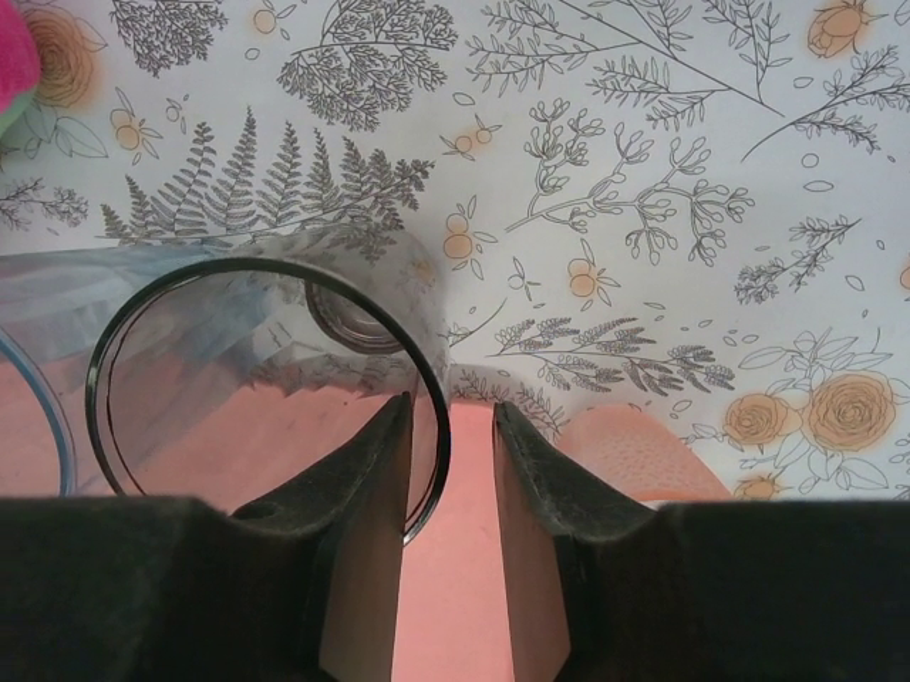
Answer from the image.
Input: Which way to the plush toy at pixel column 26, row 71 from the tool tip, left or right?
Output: left
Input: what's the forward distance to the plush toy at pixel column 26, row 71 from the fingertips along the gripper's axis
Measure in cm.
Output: 13.2
